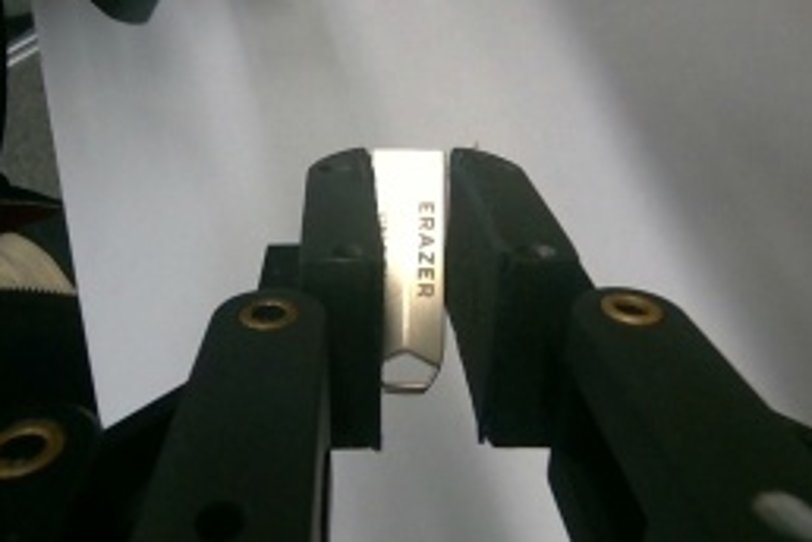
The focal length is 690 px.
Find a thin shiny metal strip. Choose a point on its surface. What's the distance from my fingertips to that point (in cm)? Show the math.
Where the fingertips would meet: at (414, 276), depth ≈ 11.2 cm
Thin shiny metal strip: at (410, 168), depth ≈ 10.7 cm
Forward = object depth − fingertip depth = 10.7 − 11.2 = -0.5 cm
Right of the fingertips ≈ -0.1 cm
Down from the fingertips ≈ -1.7 cm
Straight-line distance = √(forward² + right² + down²) = √((-0.5)² + (-0.1)² + (-1.7)²) = 1.8 cm
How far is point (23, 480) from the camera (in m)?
0.056
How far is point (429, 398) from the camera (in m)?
0.209
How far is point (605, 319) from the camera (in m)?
0.074
